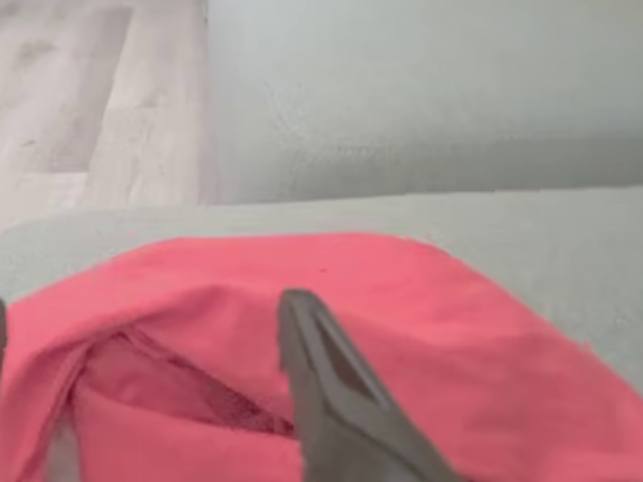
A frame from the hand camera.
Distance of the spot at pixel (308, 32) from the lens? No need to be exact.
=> 816mm
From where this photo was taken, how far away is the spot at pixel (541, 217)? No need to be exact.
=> 451mm
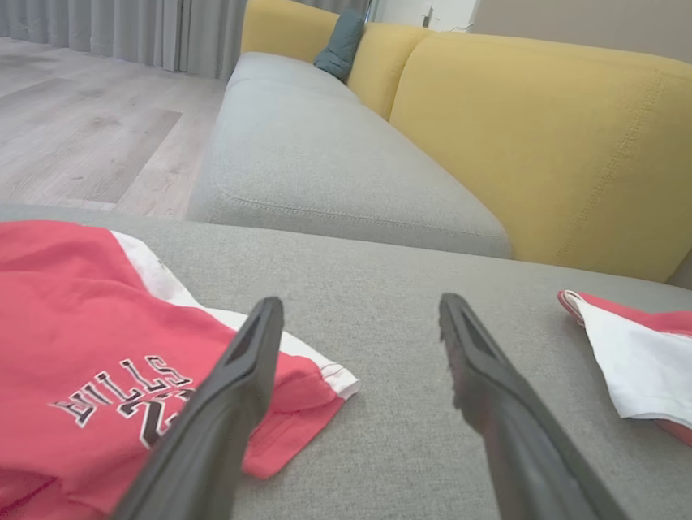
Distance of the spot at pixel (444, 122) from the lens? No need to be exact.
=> 1139mm
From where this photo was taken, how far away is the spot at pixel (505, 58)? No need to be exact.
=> 919mm
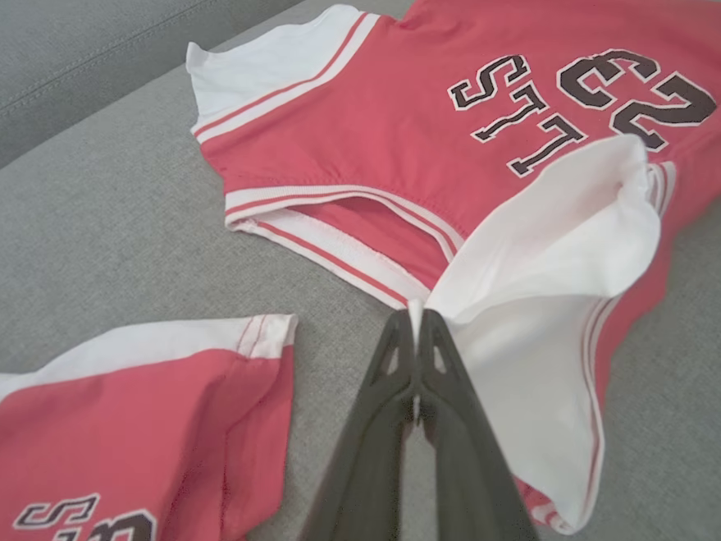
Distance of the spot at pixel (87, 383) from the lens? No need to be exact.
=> 173mm
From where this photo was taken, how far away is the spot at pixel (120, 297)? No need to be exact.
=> 210mm
